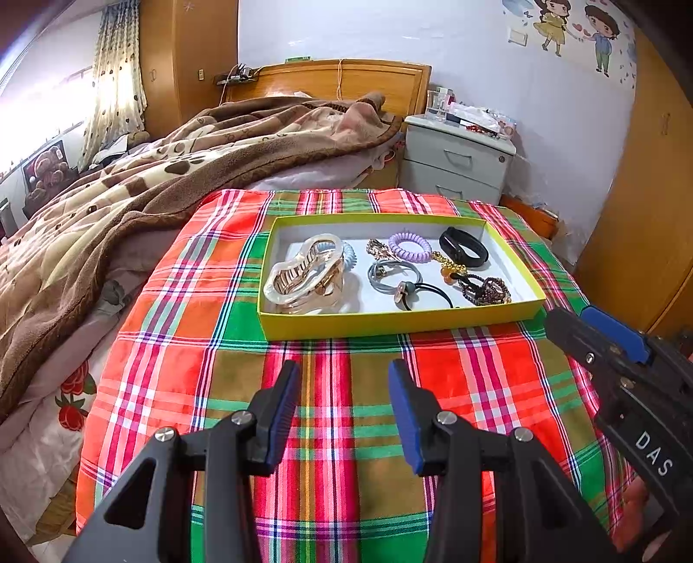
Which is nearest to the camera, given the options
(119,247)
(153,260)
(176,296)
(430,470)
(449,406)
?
(430,470)

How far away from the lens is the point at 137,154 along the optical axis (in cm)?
97.8

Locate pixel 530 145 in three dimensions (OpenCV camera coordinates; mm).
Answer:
(897, -729, 877)

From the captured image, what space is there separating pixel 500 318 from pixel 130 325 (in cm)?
37.2

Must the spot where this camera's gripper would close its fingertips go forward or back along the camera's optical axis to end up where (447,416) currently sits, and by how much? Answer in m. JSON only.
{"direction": "back", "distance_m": 0.055}

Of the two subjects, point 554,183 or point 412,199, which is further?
point 554,183

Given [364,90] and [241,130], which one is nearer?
[241,130]

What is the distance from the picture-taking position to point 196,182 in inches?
17.28

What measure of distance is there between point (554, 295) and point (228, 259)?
41.0 centimetres

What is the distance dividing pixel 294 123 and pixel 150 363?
1.052 meters

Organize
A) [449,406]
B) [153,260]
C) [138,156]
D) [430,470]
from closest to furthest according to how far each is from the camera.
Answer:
[430,470], [449,406], [153,260], [138,156]

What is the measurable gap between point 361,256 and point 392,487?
228 millimetres

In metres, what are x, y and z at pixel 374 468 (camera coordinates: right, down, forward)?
(0.021, 0.111, 0.147)

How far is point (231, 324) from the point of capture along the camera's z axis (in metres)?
0.222

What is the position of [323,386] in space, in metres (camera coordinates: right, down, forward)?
(-0.014, 0.066, 0.189)

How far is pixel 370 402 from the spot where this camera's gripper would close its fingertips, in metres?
0.068

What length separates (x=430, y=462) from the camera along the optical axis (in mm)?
63

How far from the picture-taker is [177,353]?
0.194 metres

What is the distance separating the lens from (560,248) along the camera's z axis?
106.9 centimetres

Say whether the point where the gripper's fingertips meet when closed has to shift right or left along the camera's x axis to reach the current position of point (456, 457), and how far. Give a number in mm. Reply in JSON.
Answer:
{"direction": "right", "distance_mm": 31}

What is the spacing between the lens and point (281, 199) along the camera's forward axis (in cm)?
37.8

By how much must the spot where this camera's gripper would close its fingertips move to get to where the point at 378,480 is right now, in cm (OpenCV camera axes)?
(2.3, 8.2, 1.0)

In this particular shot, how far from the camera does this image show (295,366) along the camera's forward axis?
113mm

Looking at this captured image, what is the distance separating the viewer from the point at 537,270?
0.295 meters

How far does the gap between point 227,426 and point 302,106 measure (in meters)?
1.235

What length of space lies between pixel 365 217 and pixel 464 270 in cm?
13.1

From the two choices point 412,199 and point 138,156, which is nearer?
point 412,199
